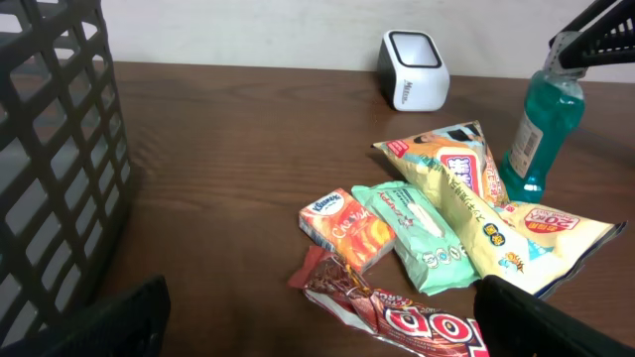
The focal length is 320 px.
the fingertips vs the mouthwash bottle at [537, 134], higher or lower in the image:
lower
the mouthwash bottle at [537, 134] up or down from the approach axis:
down
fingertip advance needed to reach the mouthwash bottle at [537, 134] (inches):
9
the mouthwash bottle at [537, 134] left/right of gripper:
right
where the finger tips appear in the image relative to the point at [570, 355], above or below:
above
